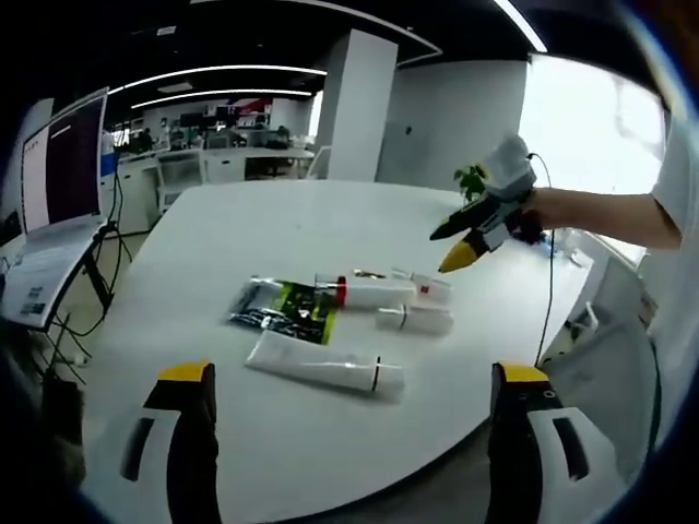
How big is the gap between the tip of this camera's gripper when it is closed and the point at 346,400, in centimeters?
14.9

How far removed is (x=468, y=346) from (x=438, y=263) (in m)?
0.260

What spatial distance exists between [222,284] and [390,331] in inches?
11.61

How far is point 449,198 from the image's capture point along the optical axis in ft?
4.374

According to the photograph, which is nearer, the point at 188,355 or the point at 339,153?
the point at 188,355

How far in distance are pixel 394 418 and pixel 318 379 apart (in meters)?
0.099

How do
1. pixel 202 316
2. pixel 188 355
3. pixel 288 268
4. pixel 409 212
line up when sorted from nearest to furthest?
pixel 188 355
pixel 202 316
pixel 288 268
pixel 409 212

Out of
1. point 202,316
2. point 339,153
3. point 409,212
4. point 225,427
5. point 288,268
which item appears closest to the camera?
point 225,427

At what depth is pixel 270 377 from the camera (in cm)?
23.6

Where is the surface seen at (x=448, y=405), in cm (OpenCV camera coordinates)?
(11.6, 17.8, 22.8)

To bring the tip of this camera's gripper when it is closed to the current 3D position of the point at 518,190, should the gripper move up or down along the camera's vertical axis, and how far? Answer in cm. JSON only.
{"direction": "up", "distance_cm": 13.9}

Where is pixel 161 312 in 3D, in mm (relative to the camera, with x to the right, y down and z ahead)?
(-309, 82, 267)

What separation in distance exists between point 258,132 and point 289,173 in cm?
92.9

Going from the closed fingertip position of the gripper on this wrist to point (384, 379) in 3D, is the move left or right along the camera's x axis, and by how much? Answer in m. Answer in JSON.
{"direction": "right", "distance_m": 0.037}

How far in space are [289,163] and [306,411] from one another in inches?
137.75

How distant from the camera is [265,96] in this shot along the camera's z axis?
447.9 cm

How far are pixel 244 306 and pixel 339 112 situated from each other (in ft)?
9.231

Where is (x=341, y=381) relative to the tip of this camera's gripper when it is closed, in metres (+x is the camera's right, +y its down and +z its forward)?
(-0.012, 0.084, 0.109)

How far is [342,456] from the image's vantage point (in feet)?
0.549

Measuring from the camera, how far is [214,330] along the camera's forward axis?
0.274 metres

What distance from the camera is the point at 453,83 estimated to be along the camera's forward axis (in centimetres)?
225.4

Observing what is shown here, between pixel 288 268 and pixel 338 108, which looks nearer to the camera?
pixel 288 268

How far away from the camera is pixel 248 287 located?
36.2 centimetres

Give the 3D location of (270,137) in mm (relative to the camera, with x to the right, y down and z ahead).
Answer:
(-1277, -1897, 2989)

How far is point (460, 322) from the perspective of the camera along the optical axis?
36.7cm

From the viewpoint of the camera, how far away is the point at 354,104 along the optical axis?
2.414 m

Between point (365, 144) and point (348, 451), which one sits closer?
point (348, 451)
